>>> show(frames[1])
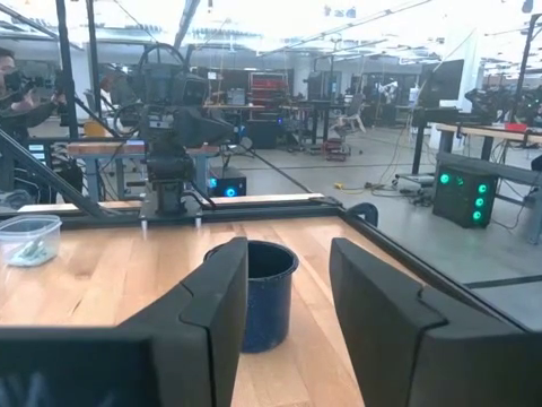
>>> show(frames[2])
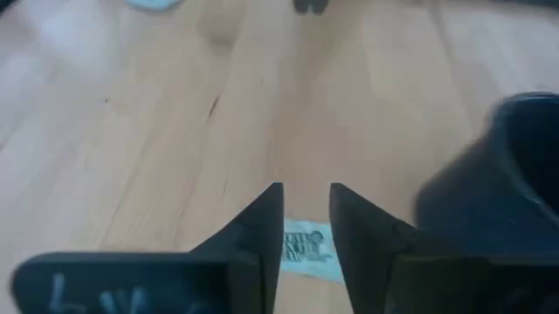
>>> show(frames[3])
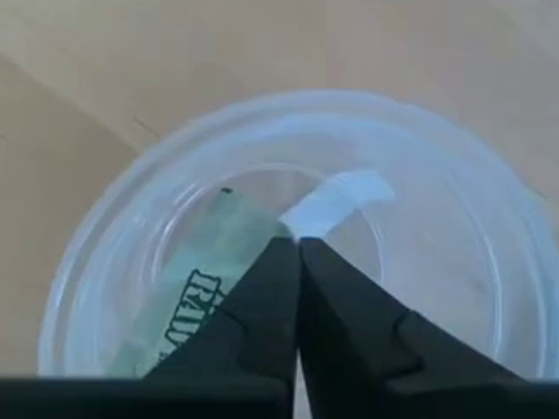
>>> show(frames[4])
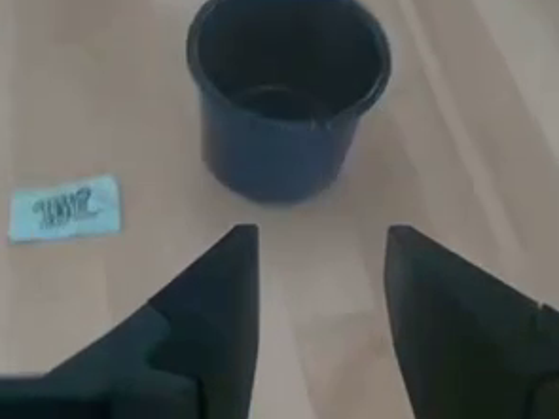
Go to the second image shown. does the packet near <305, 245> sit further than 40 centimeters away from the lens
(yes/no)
No.
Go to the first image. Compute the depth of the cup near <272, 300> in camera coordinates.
About 36.6 centimeters.
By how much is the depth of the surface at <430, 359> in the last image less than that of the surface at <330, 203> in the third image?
7.4 centimeters.
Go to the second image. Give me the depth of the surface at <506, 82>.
About 31.6 centimeters.
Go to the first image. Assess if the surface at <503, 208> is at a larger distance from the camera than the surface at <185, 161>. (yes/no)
Yes.
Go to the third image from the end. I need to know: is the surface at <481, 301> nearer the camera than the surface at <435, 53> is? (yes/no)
Yes.
